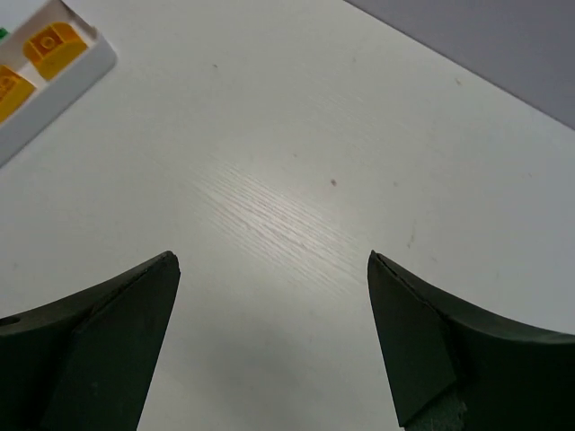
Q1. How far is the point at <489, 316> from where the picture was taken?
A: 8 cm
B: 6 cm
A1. A

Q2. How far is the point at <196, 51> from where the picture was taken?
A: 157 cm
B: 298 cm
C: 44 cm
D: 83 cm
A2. C

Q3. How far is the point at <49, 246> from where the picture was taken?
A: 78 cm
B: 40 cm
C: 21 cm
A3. B

